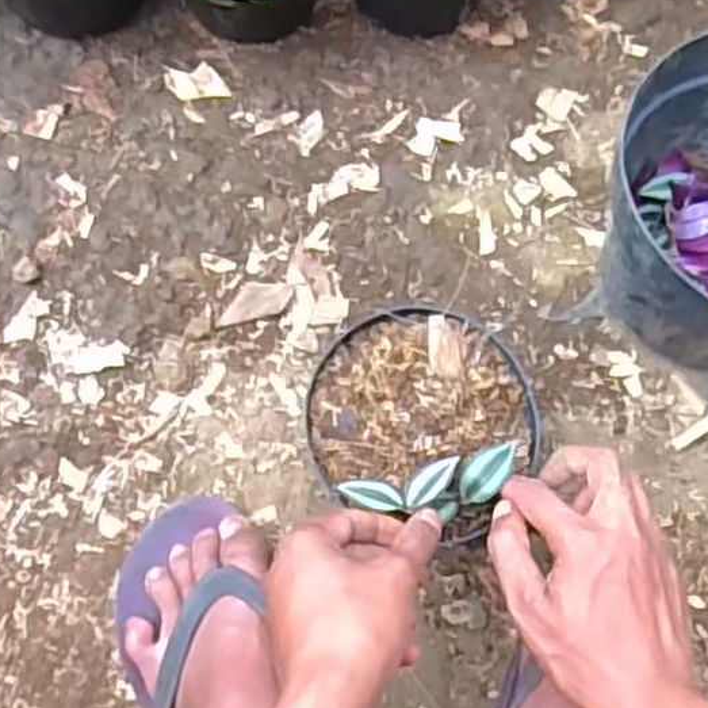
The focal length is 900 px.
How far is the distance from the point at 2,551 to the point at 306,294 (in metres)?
0.282

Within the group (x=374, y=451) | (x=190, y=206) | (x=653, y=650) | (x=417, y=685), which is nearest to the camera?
(x=653, y=650)

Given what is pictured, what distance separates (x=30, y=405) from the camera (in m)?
0.654

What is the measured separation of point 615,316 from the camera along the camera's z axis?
0.695m

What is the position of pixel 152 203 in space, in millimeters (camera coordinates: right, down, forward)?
(-157, -117, 697)

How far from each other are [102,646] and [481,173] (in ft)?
1.477

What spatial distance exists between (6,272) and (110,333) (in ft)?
0.312

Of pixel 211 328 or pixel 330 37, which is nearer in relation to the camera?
pixel 211 328

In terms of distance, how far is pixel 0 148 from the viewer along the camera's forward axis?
0.702 metres

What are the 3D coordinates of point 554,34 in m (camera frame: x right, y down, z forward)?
(0.172, -0.274, 0.764)

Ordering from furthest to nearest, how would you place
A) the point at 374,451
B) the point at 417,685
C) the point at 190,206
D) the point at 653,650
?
the point at 190,206 → the point at 417,685 → the point at 374,451 → the point at 653,650

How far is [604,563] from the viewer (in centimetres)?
47.9

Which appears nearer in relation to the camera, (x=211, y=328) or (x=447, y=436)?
(x=447, y=436)

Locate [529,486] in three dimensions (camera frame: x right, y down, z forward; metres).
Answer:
(0.102, 0.077, 0.529)

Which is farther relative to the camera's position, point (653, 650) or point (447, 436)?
point (447, 436)

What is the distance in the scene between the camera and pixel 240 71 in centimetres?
73.7

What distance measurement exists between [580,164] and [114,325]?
39.1 cm

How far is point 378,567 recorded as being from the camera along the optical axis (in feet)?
1.514

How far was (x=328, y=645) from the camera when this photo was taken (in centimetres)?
41.8

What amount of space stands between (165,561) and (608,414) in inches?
13.30

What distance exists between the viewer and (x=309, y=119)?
0.731 m

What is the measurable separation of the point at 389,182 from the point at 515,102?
0.130 meters

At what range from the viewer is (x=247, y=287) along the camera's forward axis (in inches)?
26.79
